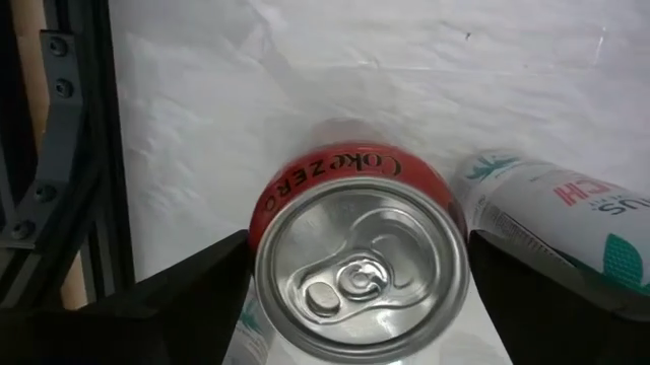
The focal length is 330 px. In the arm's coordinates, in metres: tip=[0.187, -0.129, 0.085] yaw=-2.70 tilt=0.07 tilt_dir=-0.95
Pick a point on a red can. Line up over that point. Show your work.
Red can: pixel (358, 268)
Spot straight below the gripper: (358, 242)
Offset right in the picture ≈ -0.001 m
Offset up in the picture ≈ 0.000 m
Picture right, in the arm's axes = (cos(yaw), sin(yaw)) = (cos(-2.70), sin(-2.70)) = (-0.904, -0.427)
Picture up, in the arm's axes = (-sin(yaw), cos(yaw)) = (0.427, -0.904)
Move = offset right × picture right + offset up × picture up = -0.001 × (-0.904, -0.427) + 0.000 × (0.427, -0.904) = (0.001, 0.000) m
New position = tip + move = (0.187, -0.129) + (0.001, 0.000) = (0.188, -0.129) m
Distance to move = √(0.001² + 0.000²) = 0.001 m
Lined up already (within 0.02 m)? 0.001 < 0.02, so yes
